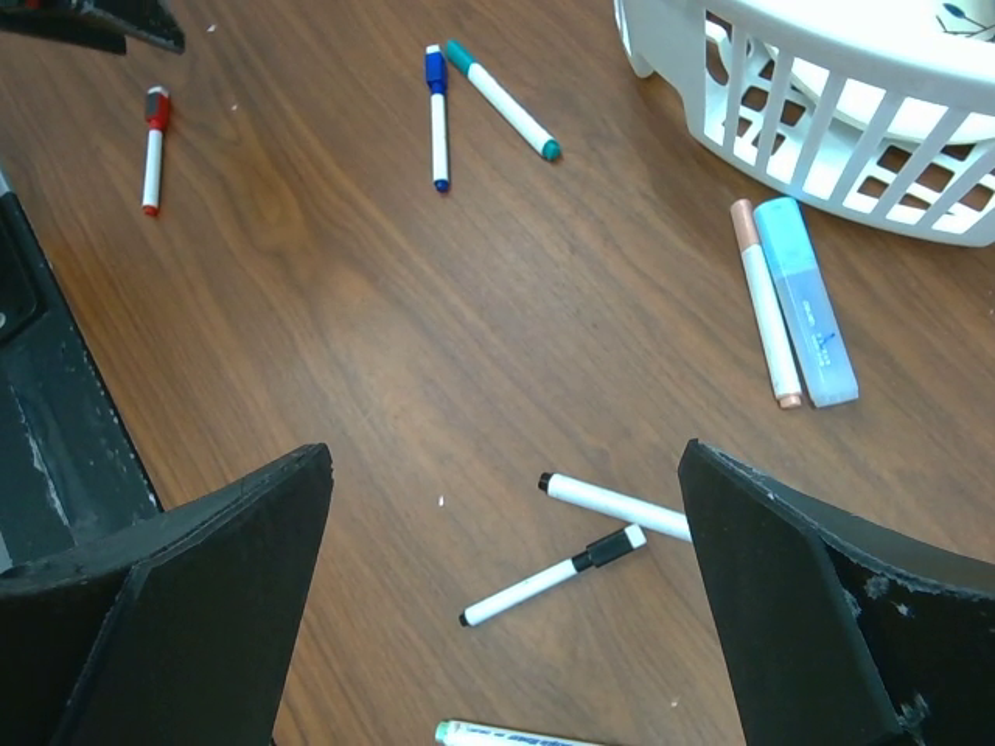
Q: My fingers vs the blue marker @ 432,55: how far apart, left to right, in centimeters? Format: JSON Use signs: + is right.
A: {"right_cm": -5.3}
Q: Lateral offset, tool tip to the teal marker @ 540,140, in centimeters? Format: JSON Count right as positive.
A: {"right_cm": 2.0}
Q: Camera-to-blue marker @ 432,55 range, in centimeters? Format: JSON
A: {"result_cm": 42.2}
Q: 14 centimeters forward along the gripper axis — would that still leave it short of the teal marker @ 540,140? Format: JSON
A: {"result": true}
